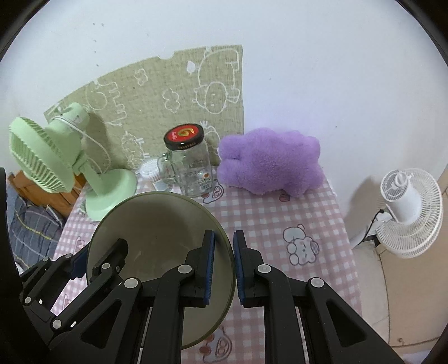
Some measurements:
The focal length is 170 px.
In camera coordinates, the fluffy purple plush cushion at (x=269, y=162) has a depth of 31.1 cm.
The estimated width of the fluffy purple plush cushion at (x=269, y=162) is 12.6 cm.
